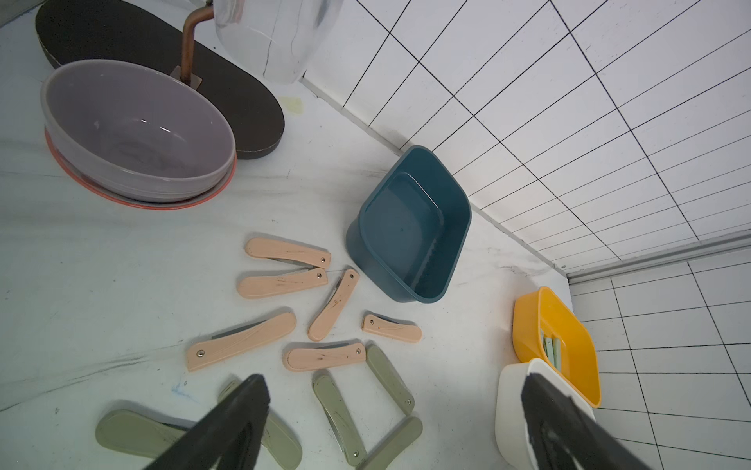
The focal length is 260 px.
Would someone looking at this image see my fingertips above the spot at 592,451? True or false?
True.
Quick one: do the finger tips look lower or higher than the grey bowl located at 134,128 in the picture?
Lower.
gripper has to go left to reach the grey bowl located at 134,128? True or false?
True.
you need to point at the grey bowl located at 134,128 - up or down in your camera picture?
Up.
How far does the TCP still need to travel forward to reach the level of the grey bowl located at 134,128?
Approx. 18.6 cm.
